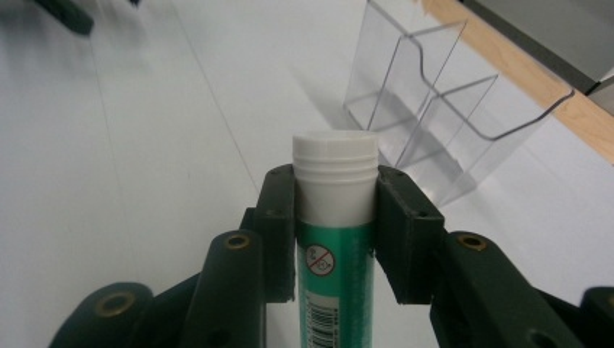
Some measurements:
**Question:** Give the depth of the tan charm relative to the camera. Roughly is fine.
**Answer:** no tan charm visible

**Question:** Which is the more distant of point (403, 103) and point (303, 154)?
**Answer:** point (403, 103)

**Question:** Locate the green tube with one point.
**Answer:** (335, 267)

